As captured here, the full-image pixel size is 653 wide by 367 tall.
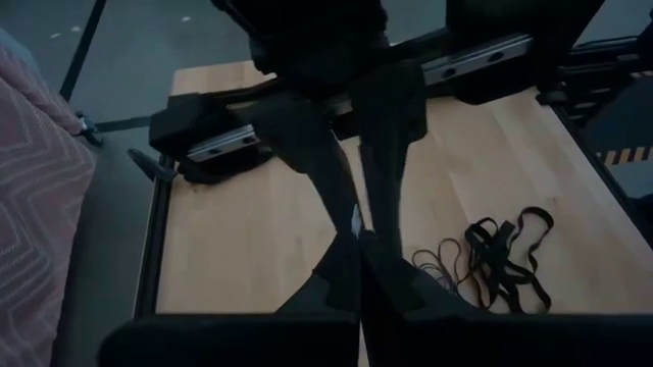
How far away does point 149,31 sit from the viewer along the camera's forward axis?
2.040 meters

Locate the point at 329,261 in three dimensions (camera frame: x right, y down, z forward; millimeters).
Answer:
(0, 18, 80)

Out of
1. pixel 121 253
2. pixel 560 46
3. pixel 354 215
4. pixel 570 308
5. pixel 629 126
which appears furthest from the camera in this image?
pixel 629 126

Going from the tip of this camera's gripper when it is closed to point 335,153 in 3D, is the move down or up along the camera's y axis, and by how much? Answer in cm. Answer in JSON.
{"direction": "up", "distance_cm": 3.3}

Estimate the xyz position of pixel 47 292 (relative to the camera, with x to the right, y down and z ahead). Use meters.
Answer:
(-0.864, 0.325, 1.003)

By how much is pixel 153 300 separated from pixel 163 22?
2.174 meters

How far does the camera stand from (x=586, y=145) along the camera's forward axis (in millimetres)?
581

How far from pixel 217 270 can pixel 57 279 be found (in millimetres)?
916

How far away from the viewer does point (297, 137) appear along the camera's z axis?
141 mm

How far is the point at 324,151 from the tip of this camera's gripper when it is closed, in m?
0.046

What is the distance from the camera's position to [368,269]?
82 mm

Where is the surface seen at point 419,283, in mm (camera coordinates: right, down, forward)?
(19, 20, 69)

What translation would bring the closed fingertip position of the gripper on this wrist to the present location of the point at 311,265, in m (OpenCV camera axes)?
(-0.035, 0.097, 0.374)

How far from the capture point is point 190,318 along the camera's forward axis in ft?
0.116

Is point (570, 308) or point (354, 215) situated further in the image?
point (570, 308)

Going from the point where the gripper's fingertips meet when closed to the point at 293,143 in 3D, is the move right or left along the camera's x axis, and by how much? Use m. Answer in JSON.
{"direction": "left", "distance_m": 0.025}

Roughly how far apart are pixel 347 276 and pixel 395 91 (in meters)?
0.091

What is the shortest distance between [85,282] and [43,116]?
1.866 ft

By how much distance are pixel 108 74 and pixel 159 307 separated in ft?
6.136

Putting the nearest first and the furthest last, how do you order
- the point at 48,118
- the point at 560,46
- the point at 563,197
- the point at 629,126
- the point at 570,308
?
the point at 570,308
the point at 563,197
the point at 560,46
the point at 48,118
the point at 629,126

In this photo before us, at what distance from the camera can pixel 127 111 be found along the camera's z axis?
1.661m

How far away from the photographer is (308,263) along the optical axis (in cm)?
48.5

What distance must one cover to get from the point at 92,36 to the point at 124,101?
0.719 metres

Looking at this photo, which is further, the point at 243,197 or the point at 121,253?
the point at 121,253

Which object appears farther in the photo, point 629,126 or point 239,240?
point 629,126

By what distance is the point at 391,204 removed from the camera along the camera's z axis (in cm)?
13.1

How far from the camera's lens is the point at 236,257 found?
494 millimetres
